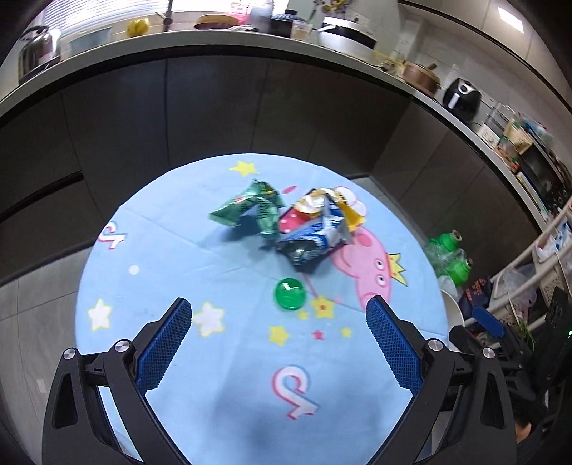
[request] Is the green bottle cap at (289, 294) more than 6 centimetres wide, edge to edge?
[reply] No
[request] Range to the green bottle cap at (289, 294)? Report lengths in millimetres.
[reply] 251 millimetres
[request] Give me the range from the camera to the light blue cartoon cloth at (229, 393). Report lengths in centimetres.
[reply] 17.5 centimetres
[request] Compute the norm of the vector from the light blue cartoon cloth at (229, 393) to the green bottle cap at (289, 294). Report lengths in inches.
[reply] 5.2 inches
